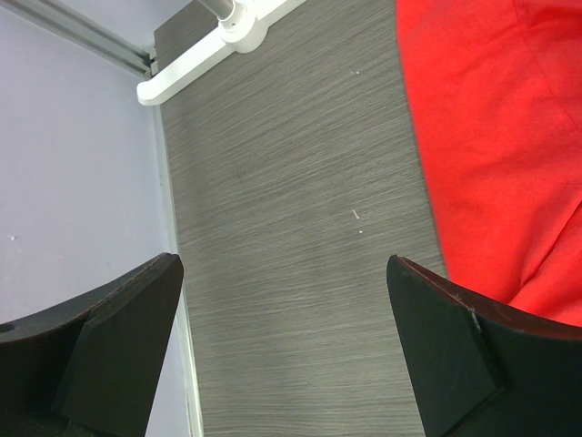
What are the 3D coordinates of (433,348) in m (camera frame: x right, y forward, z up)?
(0.042, 0.105, -0.038)

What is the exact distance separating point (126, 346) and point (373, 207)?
27.4 centimetres

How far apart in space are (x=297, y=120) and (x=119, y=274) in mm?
297

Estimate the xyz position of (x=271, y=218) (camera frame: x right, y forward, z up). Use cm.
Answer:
(-2.3, 39.8, 0.2)

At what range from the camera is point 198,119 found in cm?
47.2

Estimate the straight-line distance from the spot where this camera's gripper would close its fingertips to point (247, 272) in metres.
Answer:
0.265

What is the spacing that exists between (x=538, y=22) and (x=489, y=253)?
186 mm

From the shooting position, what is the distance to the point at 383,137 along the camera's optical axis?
34.1cm

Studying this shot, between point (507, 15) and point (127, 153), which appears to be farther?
point (127, 153)

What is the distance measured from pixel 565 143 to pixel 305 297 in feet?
0.834

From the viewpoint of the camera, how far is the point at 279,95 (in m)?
0.409

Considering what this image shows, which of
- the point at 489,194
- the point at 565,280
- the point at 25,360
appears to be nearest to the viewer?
the point at 25,360

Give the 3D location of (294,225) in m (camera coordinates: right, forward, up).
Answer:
(0.003, 0.382, -0.005)

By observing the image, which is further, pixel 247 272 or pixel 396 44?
pixel 247 272

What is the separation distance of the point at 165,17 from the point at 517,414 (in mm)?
610

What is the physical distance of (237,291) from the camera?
411mm

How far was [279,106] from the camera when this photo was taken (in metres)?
0.408

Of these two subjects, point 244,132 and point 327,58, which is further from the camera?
point 244,132

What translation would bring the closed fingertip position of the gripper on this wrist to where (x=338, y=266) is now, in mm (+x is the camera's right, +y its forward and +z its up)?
(49, 202, -27)

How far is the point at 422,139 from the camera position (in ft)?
1.041

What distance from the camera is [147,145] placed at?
0.549 metres

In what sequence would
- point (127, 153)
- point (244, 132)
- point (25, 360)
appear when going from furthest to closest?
point (127, 153) > point (244, 132) > point (25, 360)

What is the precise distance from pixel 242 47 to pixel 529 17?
0.967ft

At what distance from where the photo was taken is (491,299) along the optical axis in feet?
0.317

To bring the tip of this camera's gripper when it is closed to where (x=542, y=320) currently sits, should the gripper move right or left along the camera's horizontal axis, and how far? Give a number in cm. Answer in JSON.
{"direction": "right", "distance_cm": 6.2}

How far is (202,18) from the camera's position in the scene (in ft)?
1.593

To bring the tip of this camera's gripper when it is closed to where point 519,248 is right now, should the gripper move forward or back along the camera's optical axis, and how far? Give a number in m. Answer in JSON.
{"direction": "forward", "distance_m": 0.111}
